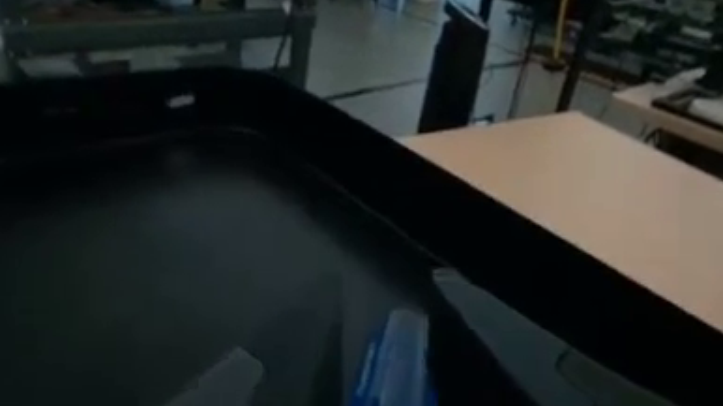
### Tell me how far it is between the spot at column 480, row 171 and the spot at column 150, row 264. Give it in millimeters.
1082 millimeters

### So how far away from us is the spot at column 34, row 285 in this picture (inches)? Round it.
8 inches

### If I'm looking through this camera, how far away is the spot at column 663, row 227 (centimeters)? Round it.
116 centimeters

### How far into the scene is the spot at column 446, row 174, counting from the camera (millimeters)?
264 millimeters

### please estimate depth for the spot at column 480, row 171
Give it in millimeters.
1266 millimeters

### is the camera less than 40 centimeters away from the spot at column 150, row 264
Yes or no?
yes

